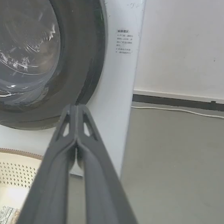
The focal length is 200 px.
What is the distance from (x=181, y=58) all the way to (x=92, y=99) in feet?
2.058

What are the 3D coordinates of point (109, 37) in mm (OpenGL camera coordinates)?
(-5, 146, -380)

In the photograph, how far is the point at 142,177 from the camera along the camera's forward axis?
2.337ft

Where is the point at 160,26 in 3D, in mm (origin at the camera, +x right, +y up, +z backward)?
(209, 367, -874)

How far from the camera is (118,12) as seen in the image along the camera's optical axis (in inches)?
13.91

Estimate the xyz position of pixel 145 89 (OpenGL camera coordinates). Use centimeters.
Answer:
(16.5, 11.6, -105.3)

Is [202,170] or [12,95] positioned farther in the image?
[202,170]

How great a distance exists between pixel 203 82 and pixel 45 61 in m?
0.782

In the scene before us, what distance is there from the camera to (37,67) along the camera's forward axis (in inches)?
19.30

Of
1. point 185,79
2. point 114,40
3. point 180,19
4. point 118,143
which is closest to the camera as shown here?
point 114,40

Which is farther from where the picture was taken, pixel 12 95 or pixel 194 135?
pixel 194 135

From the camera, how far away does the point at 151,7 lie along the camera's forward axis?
832 millimetres

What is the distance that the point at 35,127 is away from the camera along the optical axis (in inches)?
19.24

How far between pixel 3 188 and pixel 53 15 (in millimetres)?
557

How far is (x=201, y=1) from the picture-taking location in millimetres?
805

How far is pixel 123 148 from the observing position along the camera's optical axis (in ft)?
1.791

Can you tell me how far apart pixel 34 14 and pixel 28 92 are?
0.189 m

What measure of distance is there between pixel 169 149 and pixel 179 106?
1.039 ft

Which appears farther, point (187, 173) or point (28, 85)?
point (187, 173)

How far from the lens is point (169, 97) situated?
1049 millimetres

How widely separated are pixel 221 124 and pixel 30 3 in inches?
36.82

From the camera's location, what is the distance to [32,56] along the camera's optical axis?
47.4cm

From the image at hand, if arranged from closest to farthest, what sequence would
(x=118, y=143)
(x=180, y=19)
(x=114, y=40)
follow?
(x=114, y=40), (x=118, y=143), (x=180, y=19)
